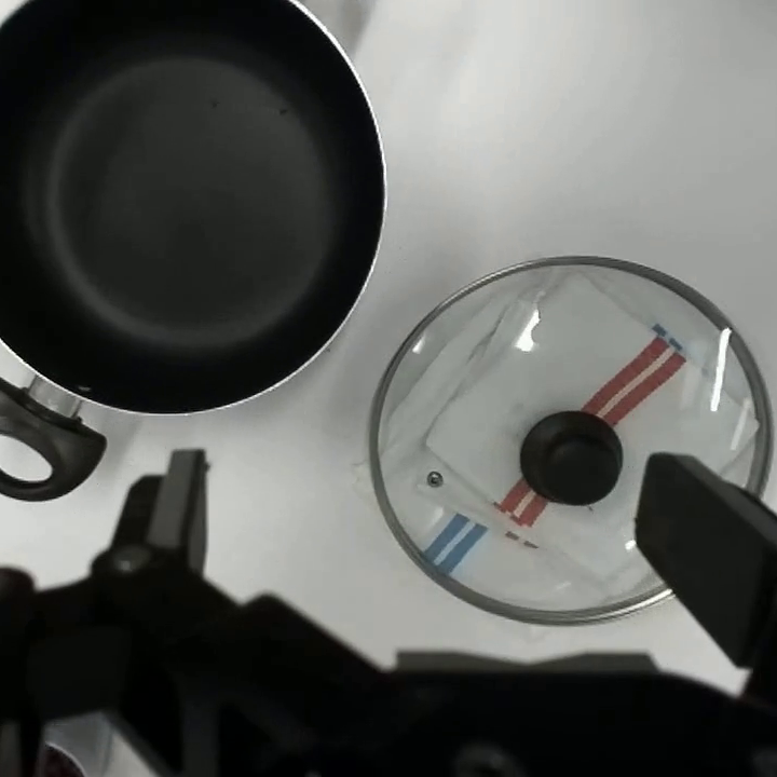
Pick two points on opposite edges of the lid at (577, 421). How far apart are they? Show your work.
True span ~ 26.7 cm
Edge pixels: (434, 580), (695, 291)
Span in pixels = sqrt((695 - 434)**2 + (580 - 291)**2) = 389 px
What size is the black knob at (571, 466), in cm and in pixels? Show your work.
True span ~ 5.9 cm
Edge pixels: (571, 411), (571, 504)
Span in pixels = 504 - 411 = 93 px
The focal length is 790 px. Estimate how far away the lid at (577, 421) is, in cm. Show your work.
Depth = focal length * true span / span in pixels = 790 * 26.7 / 389 = 54.2 cm
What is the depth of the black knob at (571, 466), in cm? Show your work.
Depth = focal length * true span / span in pixels = 790 * 5.9 / 93 = 50.1 cm
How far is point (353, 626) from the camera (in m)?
0.60
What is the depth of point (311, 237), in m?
0.53
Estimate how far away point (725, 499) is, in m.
0.14
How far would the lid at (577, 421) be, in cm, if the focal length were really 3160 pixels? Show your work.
Depth = focal length * true span / span in pixels = 3160 * 26.7 / 389 = 216.9 cm
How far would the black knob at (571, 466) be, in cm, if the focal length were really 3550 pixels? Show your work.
Depth = focal length * true span / span in pixels = 3550 * 5.9 / 93 = 225.2 cm
